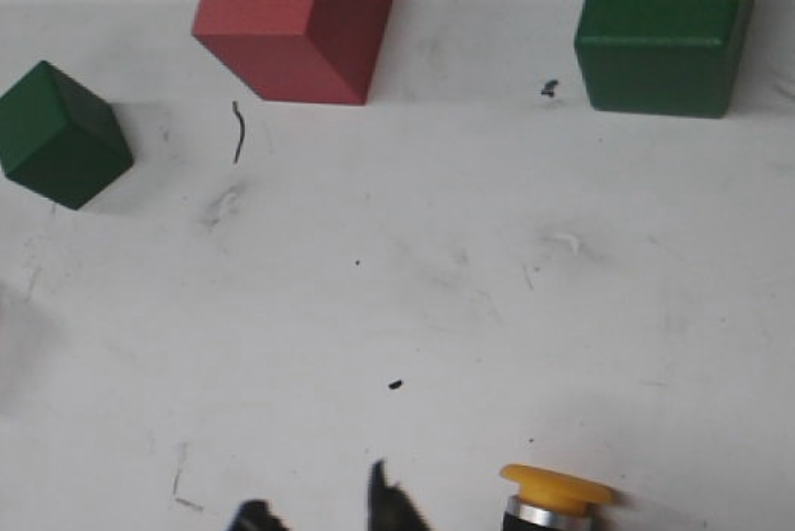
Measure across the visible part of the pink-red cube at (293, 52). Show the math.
True size ≈ 7.6 cm
Opposite edges: (212, 52), (377, 52)
Size in the image = 377 - 212 = 165 px
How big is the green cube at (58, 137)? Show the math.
True size ≈ 6.7 cm
Opposite edges: (11, 180), (101, 100)
Size in the image = √((101 - 11)² + (180 - 100)²) = 120 px
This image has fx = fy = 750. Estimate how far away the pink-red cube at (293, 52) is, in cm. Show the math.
Depth = focal length × true size / size in the image = 750 × 7.6 / 165 = 34.5 cm
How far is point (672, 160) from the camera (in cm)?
28.6
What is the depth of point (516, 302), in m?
0.303
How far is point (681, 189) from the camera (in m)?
0.283
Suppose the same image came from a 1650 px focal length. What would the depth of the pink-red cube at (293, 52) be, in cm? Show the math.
Depth = focal length × true size / size in the image = 1650 × 7.6 / 165 = 76.0 cm
